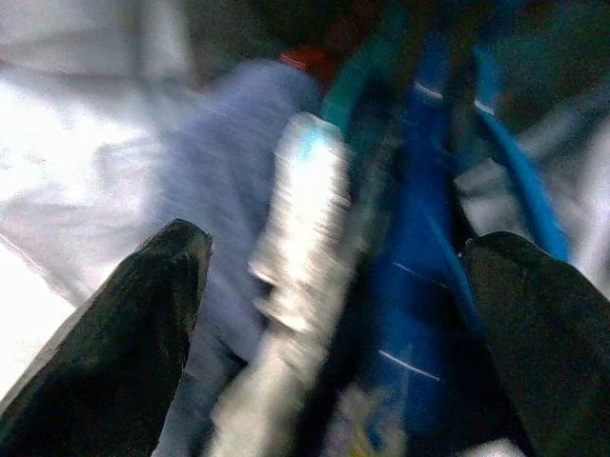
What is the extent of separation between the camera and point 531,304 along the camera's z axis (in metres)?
0.07

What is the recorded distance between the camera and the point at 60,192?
19.3 centimetres

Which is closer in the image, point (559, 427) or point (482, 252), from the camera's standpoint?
point (559, 427)

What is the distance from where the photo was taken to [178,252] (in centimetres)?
7.8

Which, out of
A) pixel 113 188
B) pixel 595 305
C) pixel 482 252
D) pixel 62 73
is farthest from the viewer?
pixel 113 188

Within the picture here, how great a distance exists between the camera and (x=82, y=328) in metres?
0.06

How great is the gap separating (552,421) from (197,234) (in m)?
0.08

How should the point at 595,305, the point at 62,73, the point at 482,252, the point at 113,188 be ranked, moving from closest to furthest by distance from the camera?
the point at 595,305 → the point at 482,252 → the point at 62,73 → the point at 113,188

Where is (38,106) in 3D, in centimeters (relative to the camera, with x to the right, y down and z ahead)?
(-12.1, -5.5, 17.6)

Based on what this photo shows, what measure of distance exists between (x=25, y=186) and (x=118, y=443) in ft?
0.55

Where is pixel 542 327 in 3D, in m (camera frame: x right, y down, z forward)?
(0.044, 0.019, 0.068)

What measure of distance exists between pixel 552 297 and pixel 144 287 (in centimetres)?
7.2

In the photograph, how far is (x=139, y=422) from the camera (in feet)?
0.21

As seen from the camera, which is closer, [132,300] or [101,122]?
[132,300]

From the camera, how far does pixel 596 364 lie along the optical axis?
57mm

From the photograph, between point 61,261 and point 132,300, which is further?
point 61,261

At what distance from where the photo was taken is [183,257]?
7.9 centimetres

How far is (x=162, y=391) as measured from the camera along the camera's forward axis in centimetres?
7.3

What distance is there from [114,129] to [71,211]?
0.160ft

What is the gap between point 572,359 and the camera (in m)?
0.06

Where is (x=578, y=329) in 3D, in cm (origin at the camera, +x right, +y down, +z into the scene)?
(4.4, 1.7, 6.0)

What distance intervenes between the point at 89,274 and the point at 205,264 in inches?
5.54

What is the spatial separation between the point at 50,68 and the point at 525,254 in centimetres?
20.2
